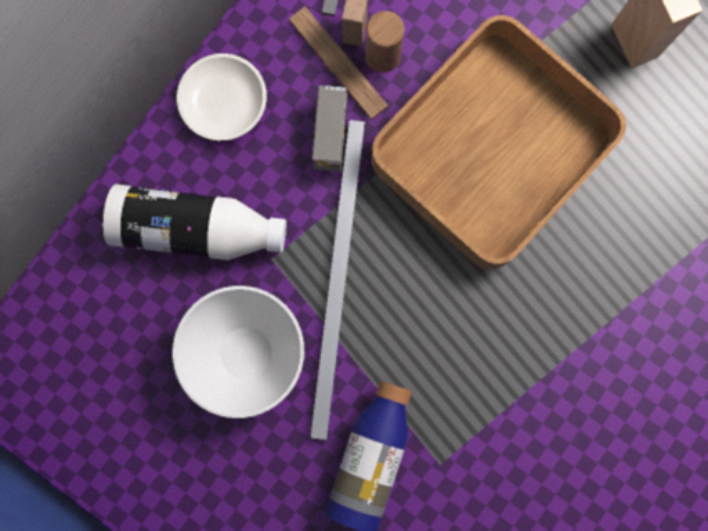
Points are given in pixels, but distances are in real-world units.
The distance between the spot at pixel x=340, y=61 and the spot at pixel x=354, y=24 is 2 inches.
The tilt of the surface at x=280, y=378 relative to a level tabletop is 56 deg.
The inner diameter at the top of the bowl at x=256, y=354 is 4 inches.
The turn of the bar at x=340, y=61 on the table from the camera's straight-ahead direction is 38 deg.
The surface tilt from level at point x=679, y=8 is 1 deg.
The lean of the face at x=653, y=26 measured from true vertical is 0 deg.
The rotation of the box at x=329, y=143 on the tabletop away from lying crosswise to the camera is 86 deg.
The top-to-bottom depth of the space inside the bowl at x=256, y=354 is 2 inches.
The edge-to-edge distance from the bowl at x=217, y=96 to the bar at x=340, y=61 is 2 inches.
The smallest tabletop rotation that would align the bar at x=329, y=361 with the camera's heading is 8 deg.
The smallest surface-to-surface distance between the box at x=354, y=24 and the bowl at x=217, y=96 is 3 inches.
